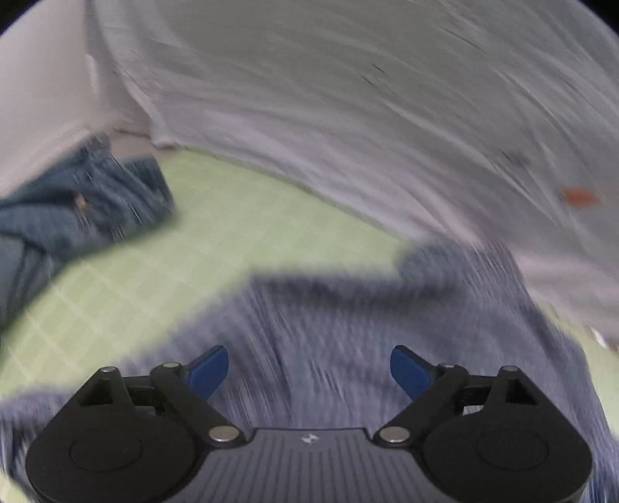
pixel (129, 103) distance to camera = 41.0 centimeters
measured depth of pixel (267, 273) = 30.9 centimeters
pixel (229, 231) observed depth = 33.8 centimeters
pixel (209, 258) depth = 30.9 centimeters
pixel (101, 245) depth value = 27.2 centimeters
